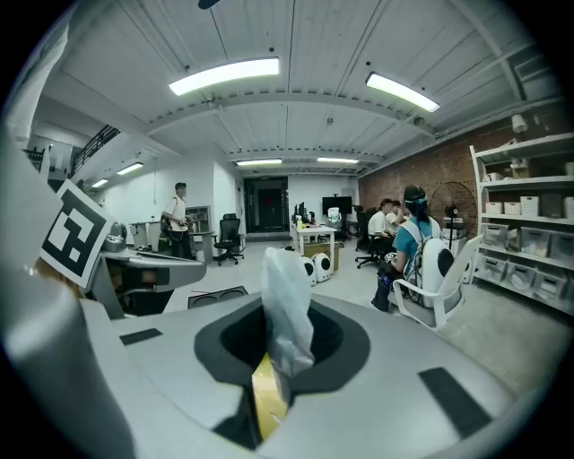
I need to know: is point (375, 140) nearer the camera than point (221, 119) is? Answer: No
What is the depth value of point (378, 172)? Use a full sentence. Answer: The range from the camera to point (378, 172) is 3.81 m.
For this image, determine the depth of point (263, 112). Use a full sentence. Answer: The distance between the lens and point (263, 112) is 1.93 m.
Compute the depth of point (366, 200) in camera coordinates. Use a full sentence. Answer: The depth of point (366, 200) is 4.53 m.
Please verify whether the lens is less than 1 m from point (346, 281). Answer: No
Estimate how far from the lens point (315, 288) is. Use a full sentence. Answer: Point (315, 288) has a depth from the camera of 1.75 m.
